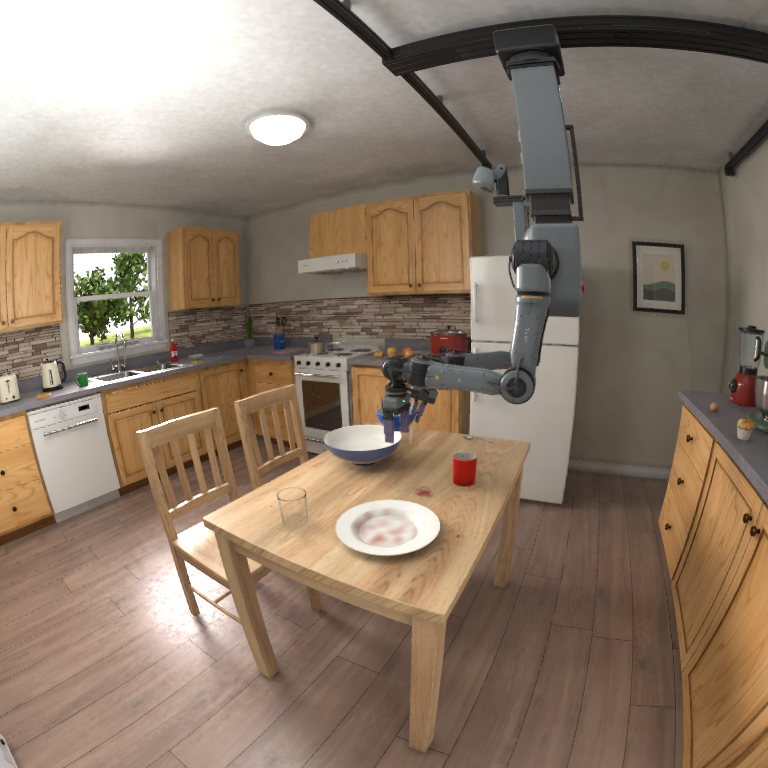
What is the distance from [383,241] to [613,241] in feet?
5.900

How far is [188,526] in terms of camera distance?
220.7 centimetres

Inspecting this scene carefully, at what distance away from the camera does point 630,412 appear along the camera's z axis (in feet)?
8.463

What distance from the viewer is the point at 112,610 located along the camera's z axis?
1354mm

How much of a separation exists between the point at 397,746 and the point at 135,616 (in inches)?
52.11

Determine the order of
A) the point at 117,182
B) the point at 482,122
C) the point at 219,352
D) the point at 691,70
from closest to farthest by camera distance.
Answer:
the point at 691,70 < the point at 482,122 < the point at 117,182 < the point at 219,352

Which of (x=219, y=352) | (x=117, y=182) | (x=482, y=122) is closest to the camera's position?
(x=482, y=122)

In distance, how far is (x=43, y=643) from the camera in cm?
100.2

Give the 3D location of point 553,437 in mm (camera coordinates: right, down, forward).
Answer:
(1060, 335, 2260)

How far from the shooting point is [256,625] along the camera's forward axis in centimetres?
110.3

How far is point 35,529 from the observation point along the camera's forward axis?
72.18 inches

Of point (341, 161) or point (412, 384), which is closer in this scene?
point (412, 384)

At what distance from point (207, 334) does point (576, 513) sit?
374.5 centimetres

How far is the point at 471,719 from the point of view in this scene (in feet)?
3.142

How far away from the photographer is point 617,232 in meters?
2.369

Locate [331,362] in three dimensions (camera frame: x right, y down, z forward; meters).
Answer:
(-0.420, -0.172, 3.088)

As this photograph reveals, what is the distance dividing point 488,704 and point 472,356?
128.2cm

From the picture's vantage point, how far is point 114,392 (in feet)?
7.861

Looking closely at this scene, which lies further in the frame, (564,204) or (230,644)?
(230,644)

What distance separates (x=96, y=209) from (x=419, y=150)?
9.011 feet

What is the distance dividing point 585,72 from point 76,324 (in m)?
3.875

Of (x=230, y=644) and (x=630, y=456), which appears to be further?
(x=630, y=456)

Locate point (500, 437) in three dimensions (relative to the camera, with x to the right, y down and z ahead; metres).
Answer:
(0.757, 0.347, 2.433)
